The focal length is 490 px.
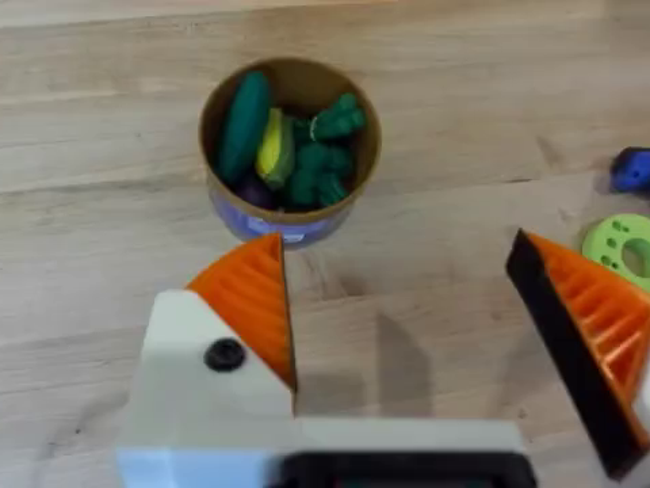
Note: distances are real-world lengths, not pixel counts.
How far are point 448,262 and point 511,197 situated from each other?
8.2cm

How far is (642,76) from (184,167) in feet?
1.388

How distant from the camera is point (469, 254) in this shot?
0.394 m

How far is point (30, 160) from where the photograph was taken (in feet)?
1.171

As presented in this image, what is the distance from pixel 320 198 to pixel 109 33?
0.225m

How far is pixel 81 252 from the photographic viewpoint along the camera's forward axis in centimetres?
34.2

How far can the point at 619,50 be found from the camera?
488mm

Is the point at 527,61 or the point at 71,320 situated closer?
the point at 71,320

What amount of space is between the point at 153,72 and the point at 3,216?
15.8cm

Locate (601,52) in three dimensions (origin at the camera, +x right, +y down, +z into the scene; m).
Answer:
(0.254, -0.177, 0.483)

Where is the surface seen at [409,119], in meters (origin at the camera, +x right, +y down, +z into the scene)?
(0.070, -0.104, 0.423)

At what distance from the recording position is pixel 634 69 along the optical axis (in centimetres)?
48.3

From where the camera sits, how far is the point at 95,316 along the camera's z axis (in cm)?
33.4

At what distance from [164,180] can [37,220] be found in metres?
0.096

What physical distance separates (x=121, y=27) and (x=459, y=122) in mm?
291

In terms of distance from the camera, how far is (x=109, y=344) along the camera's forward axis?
329 millimetres

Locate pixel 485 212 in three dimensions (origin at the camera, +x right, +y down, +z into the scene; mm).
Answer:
(127, -25, 408)

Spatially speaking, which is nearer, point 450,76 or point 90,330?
point 90,330

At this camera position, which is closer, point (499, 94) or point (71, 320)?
point (71, 320)

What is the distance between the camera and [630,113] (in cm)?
46.6

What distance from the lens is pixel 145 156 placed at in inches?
14.52
